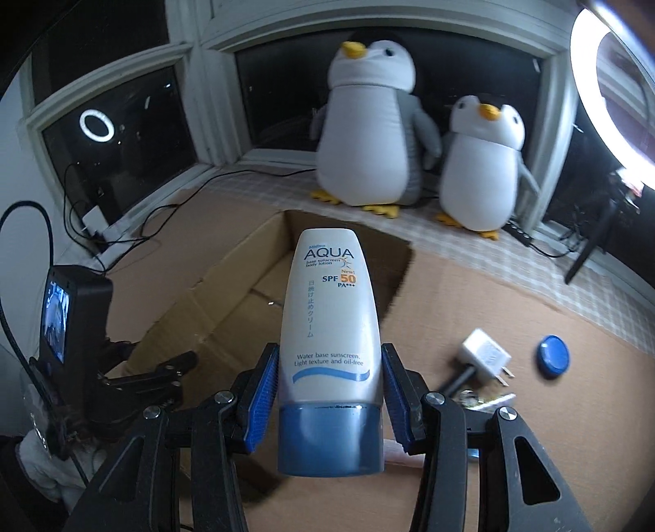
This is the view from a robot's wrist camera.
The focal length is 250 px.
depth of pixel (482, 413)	6.9 cm
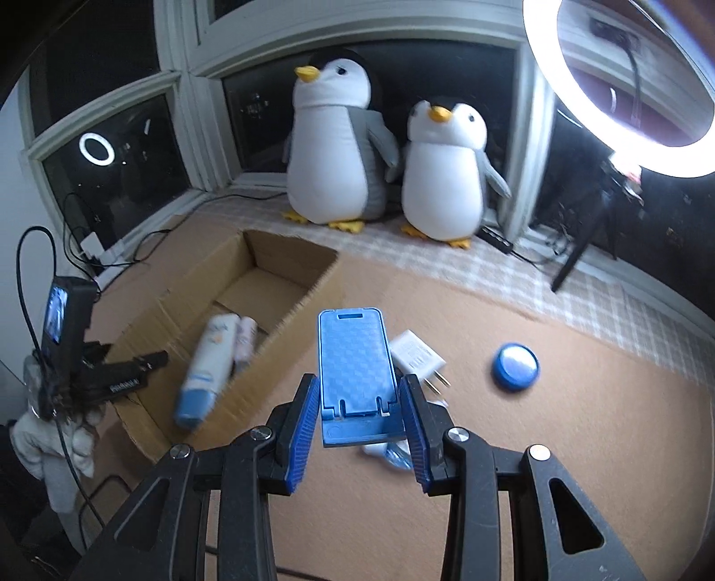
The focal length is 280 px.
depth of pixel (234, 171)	62.1 cm
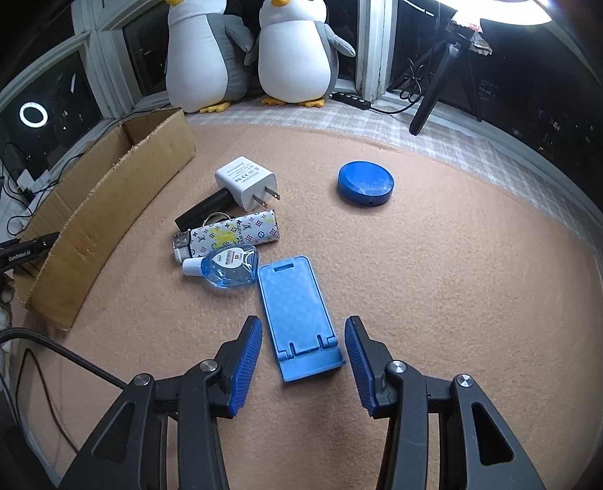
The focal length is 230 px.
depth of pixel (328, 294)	14.7 cm
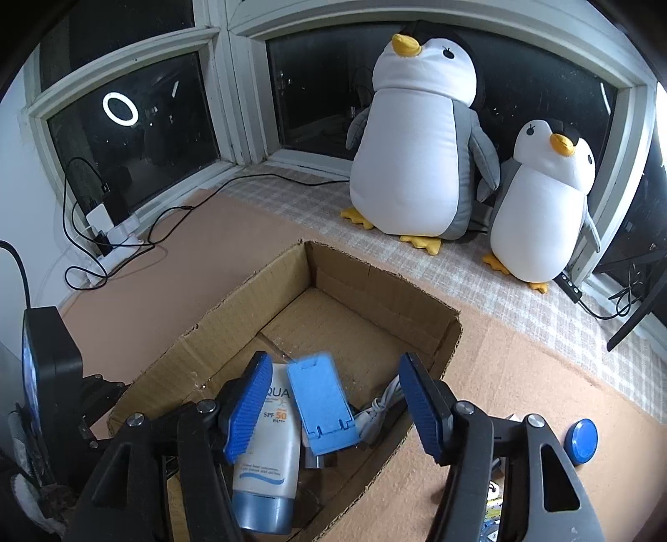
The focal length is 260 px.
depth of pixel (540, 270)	23.9 cm
